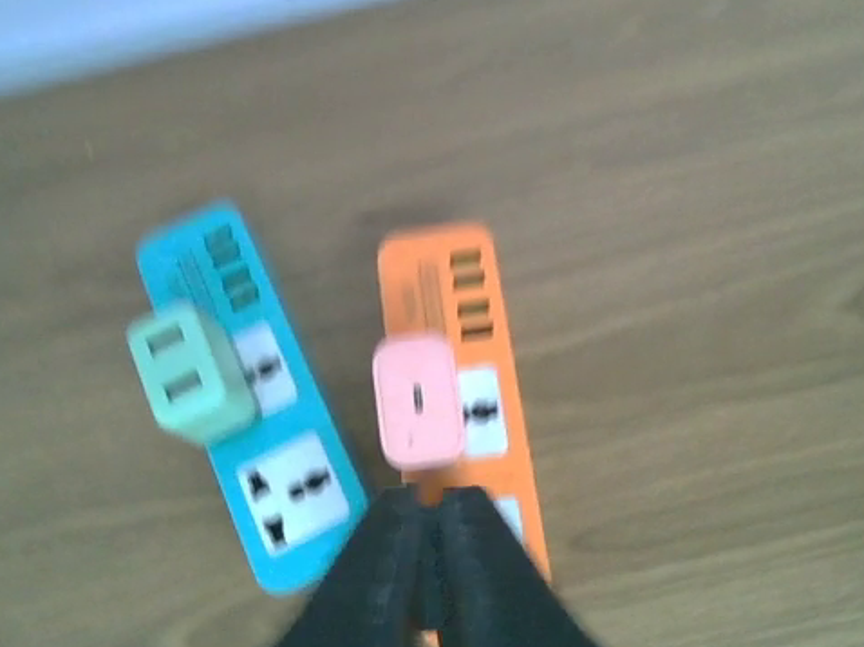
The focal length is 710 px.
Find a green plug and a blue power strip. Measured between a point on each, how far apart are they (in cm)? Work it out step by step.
Green plug: pixel (190, 371), depth ≈ 23.9 cm
Blue power strip: pixel (275, 488), depth ≈ 26.7 cm
Gap across the image ≈ 5.3 cm
Depth gap = 26.7 - 23.9 = 2.8 cm
Distance = √(gap across the image² + depth gap²) = √(5.3² + 2.8²) = 6.0 cm
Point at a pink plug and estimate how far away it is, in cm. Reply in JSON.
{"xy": [420, 402], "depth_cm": 23.3}
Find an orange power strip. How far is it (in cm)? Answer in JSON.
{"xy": [474, 309], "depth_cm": 28.6}
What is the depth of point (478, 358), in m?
0.279
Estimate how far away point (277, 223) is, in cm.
34.0
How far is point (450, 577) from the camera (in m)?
0.075
